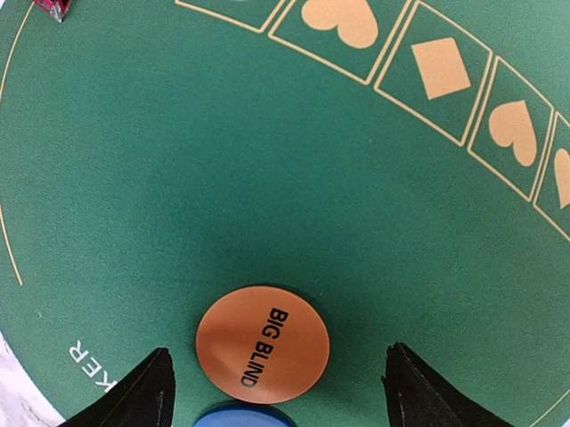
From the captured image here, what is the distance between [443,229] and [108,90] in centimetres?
14.4

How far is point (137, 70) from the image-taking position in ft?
0.345

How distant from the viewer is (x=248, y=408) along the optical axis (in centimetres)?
10.4

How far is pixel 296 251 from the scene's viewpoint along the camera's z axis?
106 millimetres

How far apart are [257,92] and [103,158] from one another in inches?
2.55

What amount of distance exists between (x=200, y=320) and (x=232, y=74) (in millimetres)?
92

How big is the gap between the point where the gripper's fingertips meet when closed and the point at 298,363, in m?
0.012

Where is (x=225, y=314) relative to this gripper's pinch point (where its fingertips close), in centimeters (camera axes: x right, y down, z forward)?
(-1.9, -1.6, 0.9)

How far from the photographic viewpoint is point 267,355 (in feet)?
0.337

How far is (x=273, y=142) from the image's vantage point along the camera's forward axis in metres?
0.106

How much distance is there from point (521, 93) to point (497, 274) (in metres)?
0.085

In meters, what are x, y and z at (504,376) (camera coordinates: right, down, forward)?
(0.112, 0.082, 0.107)

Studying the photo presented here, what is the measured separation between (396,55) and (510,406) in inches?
7.21

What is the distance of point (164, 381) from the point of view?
0.277 ft

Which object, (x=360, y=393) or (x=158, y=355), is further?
(x=360, y=393)

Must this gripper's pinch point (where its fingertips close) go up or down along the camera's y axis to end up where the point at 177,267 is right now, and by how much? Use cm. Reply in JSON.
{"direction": "up", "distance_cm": 3.2}

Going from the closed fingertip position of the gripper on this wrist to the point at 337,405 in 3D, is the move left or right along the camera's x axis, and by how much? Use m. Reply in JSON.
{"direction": "right", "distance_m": 0.024}

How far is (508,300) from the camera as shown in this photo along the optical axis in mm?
107

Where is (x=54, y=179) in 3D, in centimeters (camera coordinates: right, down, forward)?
(-9.4, -1.4, 10.6)

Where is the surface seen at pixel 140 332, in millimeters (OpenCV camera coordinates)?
(-54, 48, 107)

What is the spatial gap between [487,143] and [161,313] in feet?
0.484

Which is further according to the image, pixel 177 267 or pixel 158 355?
pixel 177 267

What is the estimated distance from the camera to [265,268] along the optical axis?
106mm

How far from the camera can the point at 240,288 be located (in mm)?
105
